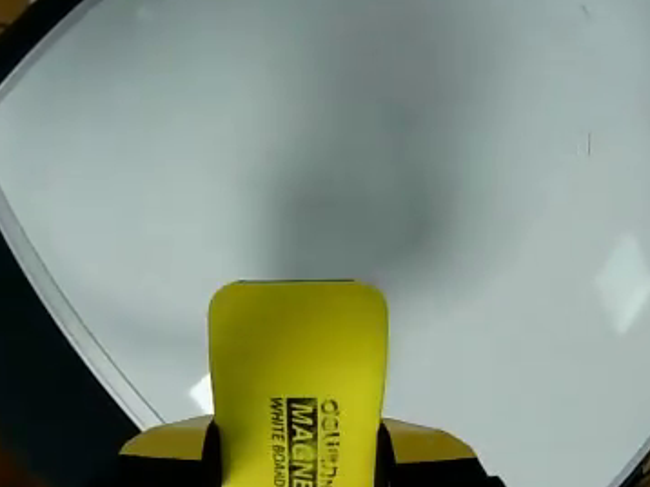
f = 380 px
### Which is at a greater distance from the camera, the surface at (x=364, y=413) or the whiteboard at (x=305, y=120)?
whiteboard at (x=305, y=120)

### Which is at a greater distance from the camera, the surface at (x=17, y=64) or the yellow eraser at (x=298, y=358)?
surface at (x=17, y=64)

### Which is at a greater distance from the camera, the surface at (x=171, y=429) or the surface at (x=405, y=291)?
surface at (x=405, y=291)

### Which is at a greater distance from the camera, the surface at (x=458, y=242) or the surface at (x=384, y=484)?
surface at (x=458, y=242)

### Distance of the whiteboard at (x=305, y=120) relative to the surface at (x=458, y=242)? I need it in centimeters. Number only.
10.9

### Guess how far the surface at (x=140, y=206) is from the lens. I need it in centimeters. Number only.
20.0

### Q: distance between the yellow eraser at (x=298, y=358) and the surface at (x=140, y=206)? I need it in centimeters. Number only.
15.4

